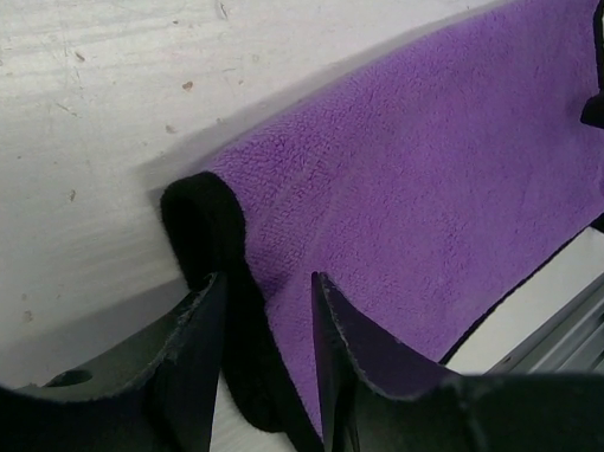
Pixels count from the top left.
<question>Determine whether the purple towel seen at x=425, y=181 is within 6 cm of the end-effector fingertips.</question>
<answer>no</answer>
